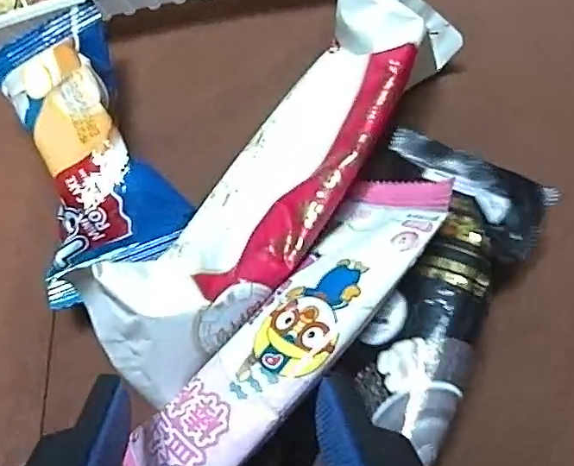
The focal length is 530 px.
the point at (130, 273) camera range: 0.139 metres.
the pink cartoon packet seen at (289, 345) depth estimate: 0.116 metres.
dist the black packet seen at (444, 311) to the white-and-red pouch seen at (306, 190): 0.045 metres.
